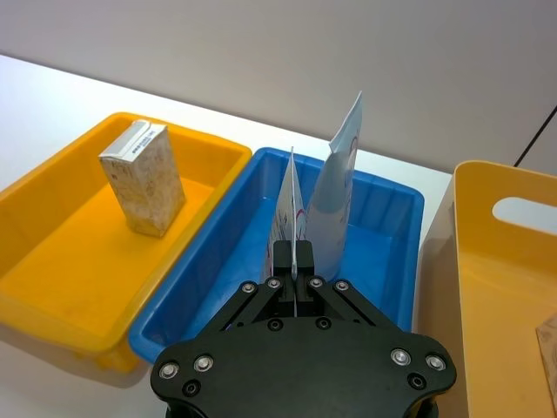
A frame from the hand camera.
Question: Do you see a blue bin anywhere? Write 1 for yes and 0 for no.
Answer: 1

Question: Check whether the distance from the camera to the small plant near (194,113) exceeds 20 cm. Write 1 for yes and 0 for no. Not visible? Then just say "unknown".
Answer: unknown

